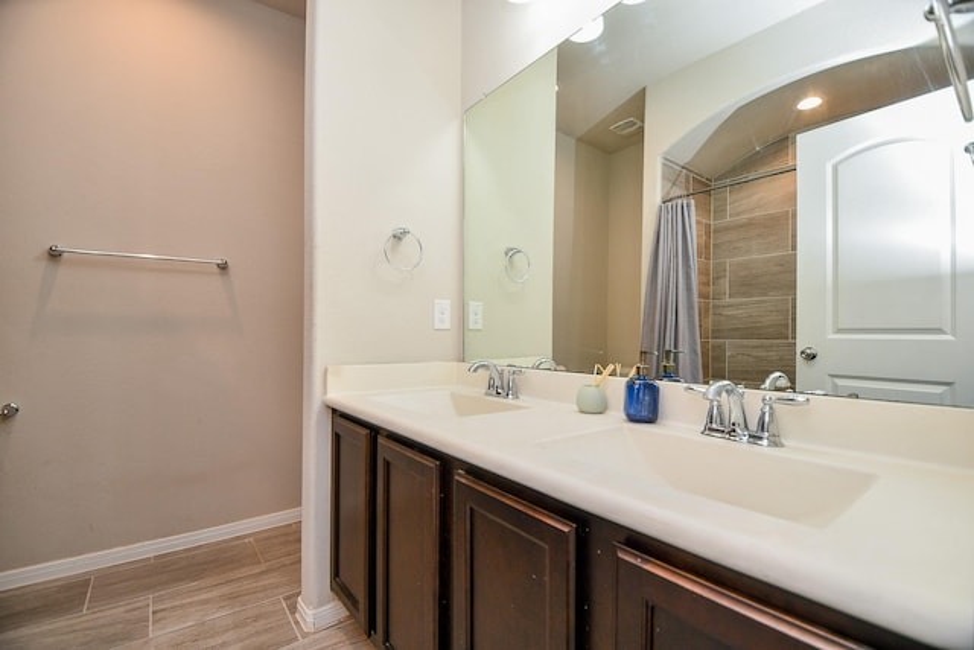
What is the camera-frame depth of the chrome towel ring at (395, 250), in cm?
171.0
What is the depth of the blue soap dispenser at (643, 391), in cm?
106.4
